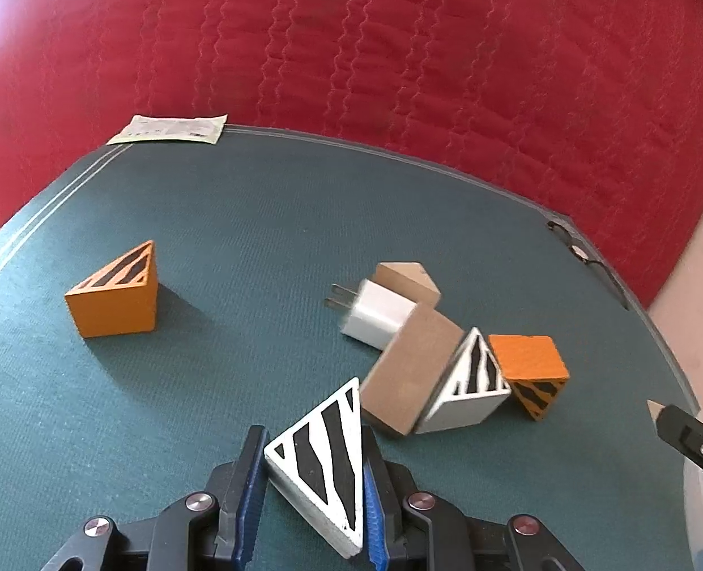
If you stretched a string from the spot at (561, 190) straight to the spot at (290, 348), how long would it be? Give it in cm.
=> ~63.4 cm
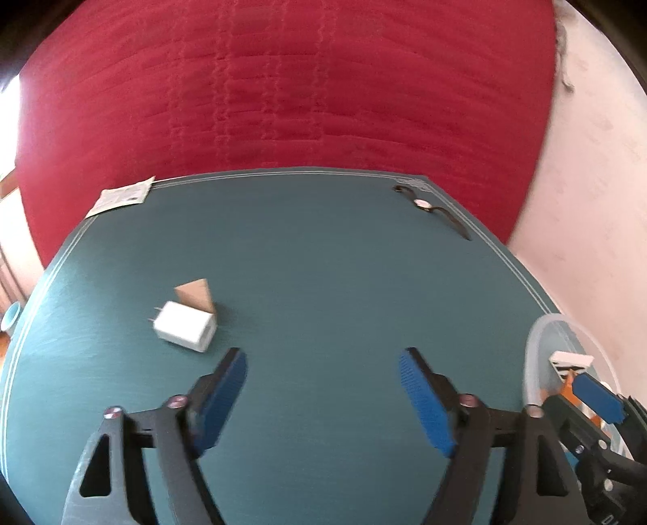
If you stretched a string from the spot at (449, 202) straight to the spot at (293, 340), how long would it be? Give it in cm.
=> ~44.9 cm
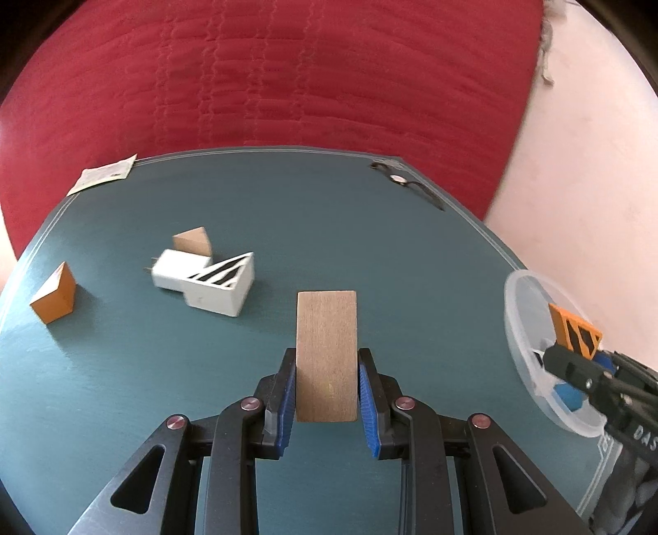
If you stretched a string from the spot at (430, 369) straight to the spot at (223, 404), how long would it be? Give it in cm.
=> ~14.7 cm
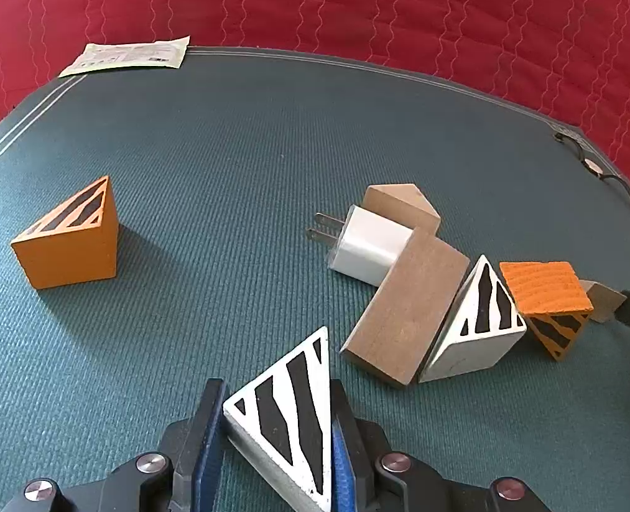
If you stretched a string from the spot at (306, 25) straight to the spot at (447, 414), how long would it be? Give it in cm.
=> ~49.1 cm
